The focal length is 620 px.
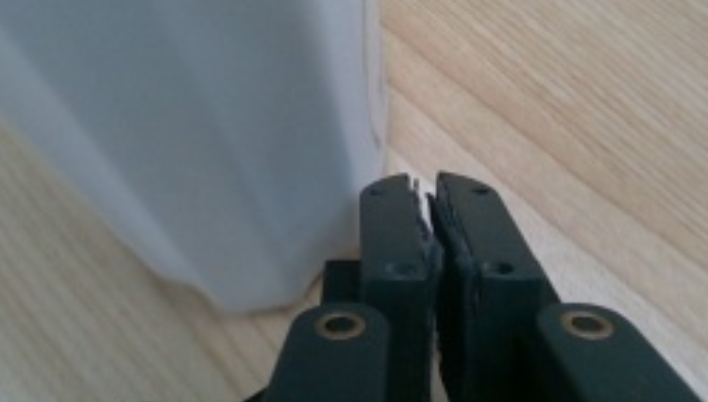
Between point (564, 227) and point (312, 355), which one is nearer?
point (312, 355)

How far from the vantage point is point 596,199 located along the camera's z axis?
120 mm

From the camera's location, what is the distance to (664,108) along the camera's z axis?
12.7cm

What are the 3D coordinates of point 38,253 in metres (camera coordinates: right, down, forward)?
(-0.065, 0.011, 0.128)

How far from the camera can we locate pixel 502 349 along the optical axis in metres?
0.074

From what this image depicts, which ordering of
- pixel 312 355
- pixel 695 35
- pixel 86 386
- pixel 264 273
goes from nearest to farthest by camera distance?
pixel 312 355 < pixel 264 273 < pixel 86 386 < pixel 695 35

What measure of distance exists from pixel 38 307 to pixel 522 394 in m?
0.096

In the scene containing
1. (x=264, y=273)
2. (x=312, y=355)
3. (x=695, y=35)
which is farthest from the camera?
(x=695, y=35)

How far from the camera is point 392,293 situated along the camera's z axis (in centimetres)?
7.5

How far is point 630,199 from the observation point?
4.68 inches

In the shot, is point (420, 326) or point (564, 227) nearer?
point (420, 326)

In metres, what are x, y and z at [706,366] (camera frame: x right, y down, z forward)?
(0.060, 0.028, 0.104)

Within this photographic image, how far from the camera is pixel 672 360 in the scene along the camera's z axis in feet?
0.343

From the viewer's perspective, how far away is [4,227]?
131 mm

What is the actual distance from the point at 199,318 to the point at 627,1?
0.118 meters

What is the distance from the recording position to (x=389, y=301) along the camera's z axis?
0.075 metres

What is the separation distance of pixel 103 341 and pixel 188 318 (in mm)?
17

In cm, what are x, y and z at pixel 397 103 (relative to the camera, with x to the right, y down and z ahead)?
(1.0, -2.1, 13.5)

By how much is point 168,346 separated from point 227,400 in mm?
16

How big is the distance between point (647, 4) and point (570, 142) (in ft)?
0.143

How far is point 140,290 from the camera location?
0.121 m
